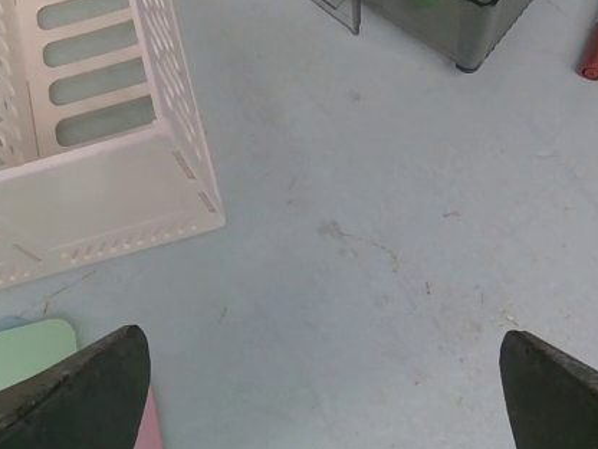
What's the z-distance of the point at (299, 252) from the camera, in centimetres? 28.7
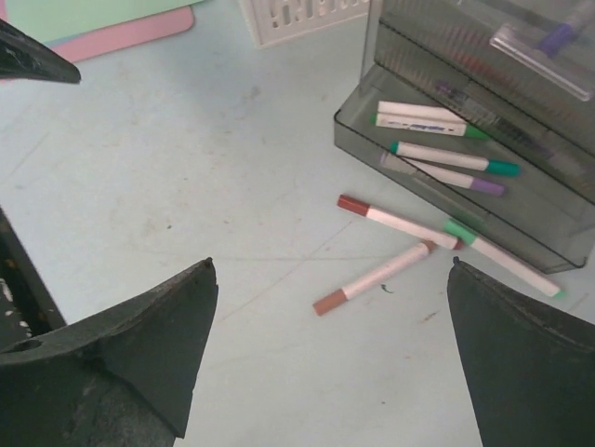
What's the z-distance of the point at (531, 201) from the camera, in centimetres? 36.6
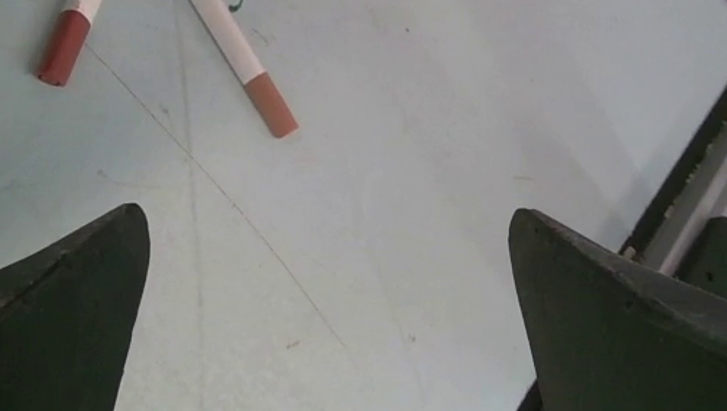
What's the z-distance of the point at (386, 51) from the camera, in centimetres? 33.3
